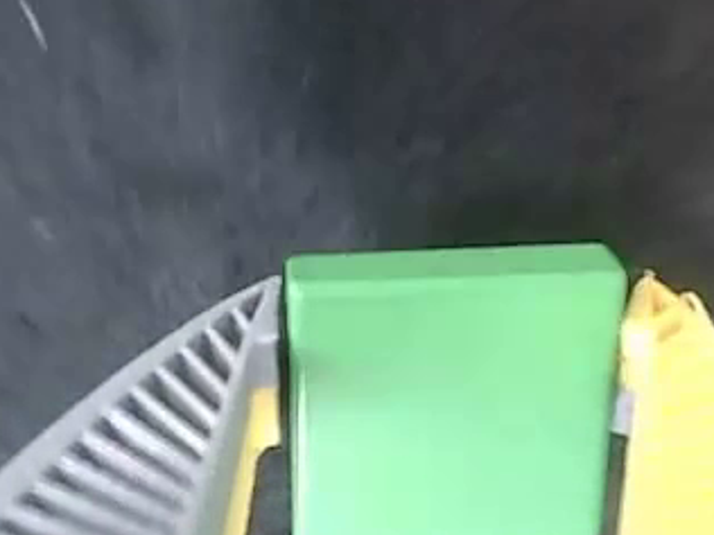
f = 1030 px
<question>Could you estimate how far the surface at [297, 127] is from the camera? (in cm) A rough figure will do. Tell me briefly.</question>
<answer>Looks like 13 cm.</answer>
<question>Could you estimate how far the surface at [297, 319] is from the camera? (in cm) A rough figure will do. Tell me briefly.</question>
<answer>Looks like 12 cm.</answer>
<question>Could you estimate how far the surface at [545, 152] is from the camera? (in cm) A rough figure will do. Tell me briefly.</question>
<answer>Looks like 13 cm.</answer>
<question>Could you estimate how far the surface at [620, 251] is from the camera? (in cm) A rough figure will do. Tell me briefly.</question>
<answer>Looks like 14 cm.</answer>
